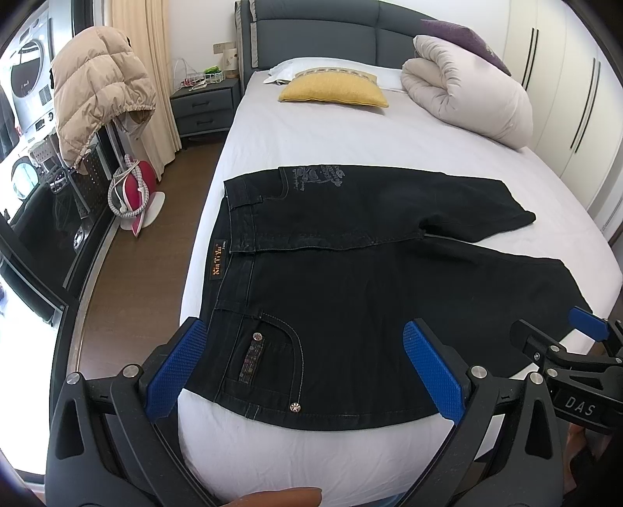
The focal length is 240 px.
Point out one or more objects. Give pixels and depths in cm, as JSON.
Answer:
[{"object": "smooth white bed sheet", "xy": [312, 140], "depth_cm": 59.0}]

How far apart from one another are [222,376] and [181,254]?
1084 mm

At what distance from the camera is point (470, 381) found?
2.45 inches

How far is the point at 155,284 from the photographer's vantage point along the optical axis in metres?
1.049

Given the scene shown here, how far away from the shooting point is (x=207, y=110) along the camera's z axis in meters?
1.405

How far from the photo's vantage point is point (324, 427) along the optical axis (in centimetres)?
20.6

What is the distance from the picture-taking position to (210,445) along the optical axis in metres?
0.195

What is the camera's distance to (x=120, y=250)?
1.158 meters

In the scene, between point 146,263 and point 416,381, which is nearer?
point 416,381

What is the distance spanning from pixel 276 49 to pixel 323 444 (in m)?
2.039

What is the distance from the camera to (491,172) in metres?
0.605

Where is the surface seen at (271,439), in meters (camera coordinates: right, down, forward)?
(-0.034, 0.197, 0.206)

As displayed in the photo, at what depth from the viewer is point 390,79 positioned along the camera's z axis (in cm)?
124.0

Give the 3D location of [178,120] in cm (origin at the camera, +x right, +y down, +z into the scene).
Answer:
(-93.1, -101.3, 141.2)

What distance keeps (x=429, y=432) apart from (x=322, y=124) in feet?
2.544

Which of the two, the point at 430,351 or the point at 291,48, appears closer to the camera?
the point at 430,351

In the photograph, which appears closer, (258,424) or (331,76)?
(258,424)

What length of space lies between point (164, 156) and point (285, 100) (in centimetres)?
107.1
